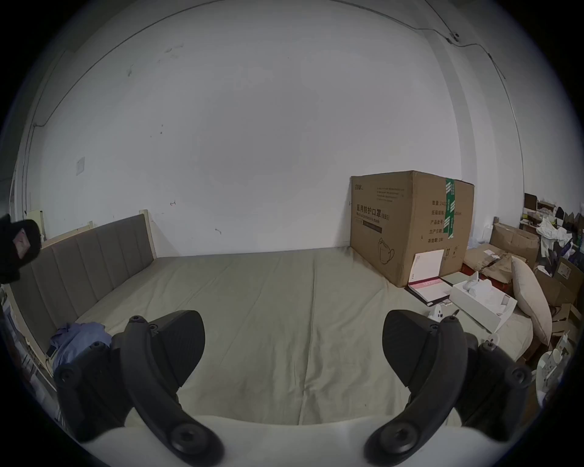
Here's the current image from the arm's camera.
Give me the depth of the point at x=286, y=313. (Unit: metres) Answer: 0.551 metres.
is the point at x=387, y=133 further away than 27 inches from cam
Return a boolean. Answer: True
